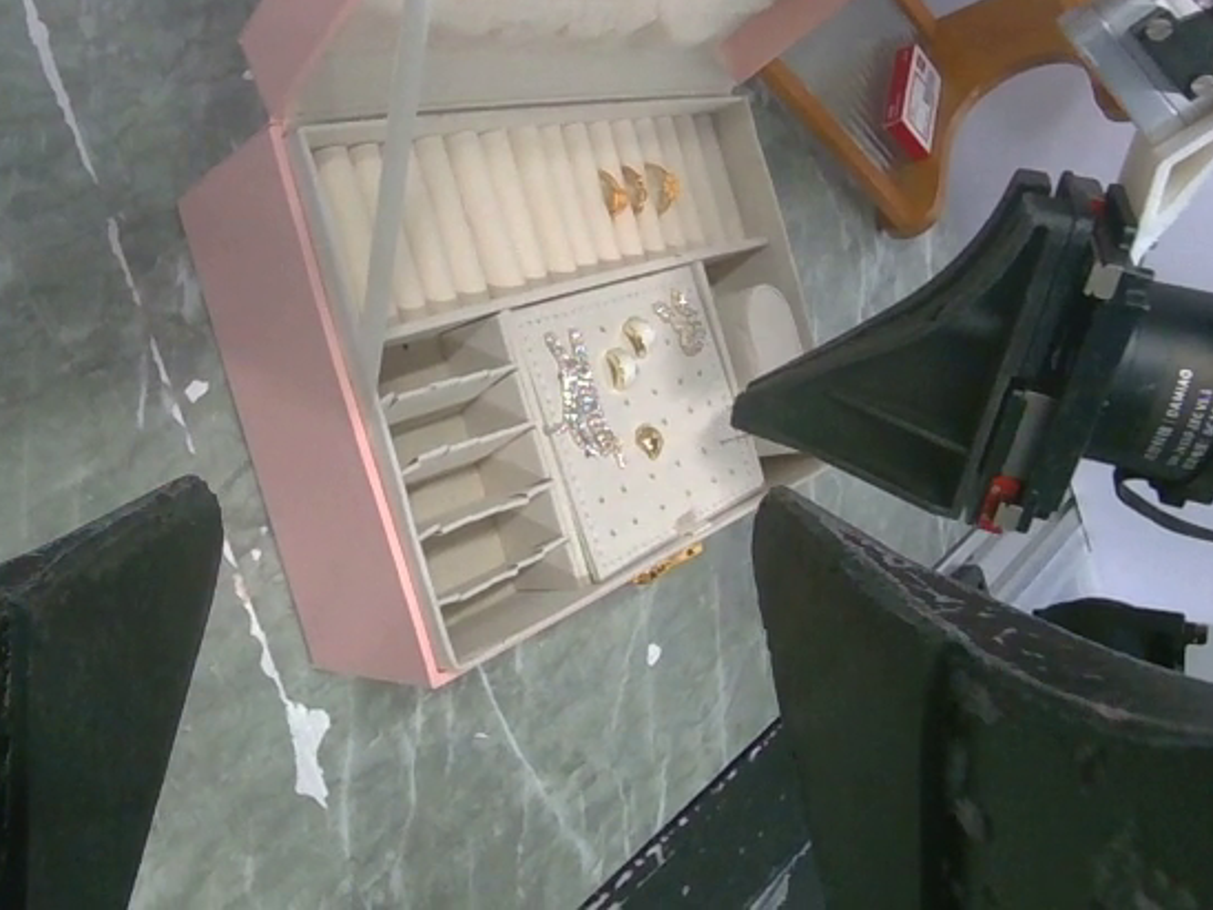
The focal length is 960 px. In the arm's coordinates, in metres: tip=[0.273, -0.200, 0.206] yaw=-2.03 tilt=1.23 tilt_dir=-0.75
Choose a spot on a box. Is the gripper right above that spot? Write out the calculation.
Box: at (275, 337)
Where the gripper would land: (100, 552)
Gap right in the picture ≈ 0.031 m
Gap up in the picture ≈ 0.066 m
Picture right, in the arm's axes = (cos(yaw), sin(yaw)) = (cos(-2.03), sin(-2.03)) = (-0.443, -0.896)
Picture up, in the arm's axes = (-sin(yaw), cos(yaw)) = (0.896, -0.443)
Move = gap right * picture right + gap up * picture up = 0.031 * (-0.443, -0.896) + 0.066 * (0.896, -0.443) = (0.045, -0.057) m
Goal = tip + move = (0.273, -0.200) + (0.045, -0.057) = (0.318, -0.257) m
Length of the move = sqrt(0.045^2 + (-0.057)^2) = 0.073 m
Lined up (within 0.02 m)? 0.073 >= 0.02, so no
